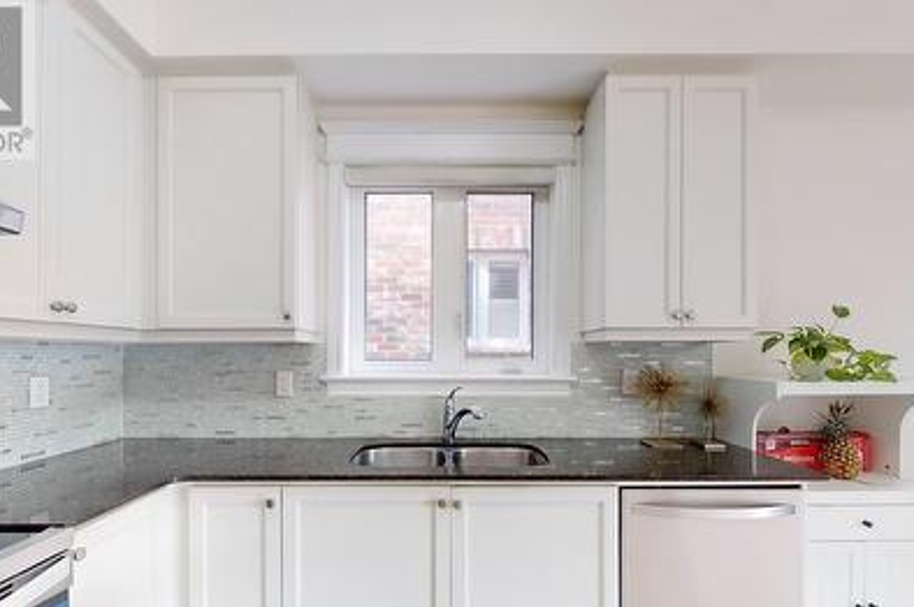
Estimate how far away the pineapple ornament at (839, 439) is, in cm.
238.1
